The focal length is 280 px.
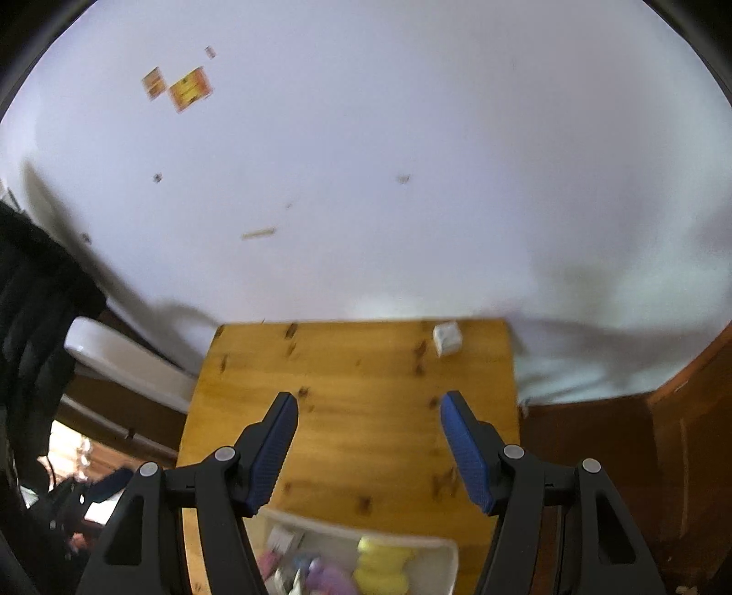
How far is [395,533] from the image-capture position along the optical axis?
0.32 meters

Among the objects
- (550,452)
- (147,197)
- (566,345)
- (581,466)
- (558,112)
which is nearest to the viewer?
(581,466)

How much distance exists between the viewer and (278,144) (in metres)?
0.28

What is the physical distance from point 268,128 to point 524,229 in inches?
14.11

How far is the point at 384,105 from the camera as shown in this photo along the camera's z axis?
0.24 meters

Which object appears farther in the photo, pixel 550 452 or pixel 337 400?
pixel 550 452

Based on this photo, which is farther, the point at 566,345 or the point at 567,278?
the point at 566,345

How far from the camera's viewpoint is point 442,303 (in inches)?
18.95

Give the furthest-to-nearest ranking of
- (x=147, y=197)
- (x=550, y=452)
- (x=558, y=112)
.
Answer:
1. (x=550, y=452)
2. (x=147, y=197)
3. (x=558, y=112)

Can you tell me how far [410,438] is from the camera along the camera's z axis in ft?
1.32

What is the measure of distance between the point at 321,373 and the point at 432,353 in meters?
0.20

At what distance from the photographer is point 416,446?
391 mm

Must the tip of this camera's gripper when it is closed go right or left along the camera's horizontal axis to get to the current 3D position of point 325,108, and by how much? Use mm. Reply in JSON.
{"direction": "left", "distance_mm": 44}

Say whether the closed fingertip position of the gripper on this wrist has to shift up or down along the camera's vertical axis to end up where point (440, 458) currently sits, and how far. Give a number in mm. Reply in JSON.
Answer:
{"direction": "down", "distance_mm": 185}

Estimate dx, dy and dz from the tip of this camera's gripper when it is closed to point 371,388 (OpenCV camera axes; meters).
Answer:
(0.010, 0.096, 0.338)

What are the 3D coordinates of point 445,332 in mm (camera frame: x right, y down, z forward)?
(138, 36, 467)

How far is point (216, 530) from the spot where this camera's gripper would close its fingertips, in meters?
0.09

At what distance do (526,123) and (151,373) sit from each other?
73.7 centimetres

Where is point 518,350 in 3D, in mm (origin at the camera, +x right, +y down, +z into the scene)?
(360, 94, 583)

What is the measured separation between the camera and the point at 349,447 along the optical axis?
41.7 centimetres

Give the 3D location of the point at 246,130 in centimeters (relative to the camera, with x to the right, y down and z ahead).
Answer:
(-14.0, -21.4, 26.1)

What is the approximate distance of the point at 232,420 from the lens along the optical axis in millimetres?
475

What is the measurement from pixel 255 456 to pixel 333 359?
0.45m

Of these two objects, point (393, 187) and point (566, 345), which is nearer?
point (393, 187)

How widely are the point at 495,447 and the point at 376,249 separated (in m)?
0.35

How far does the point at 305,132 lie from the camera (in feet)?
0.88

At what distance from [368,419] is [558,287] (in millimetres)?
404
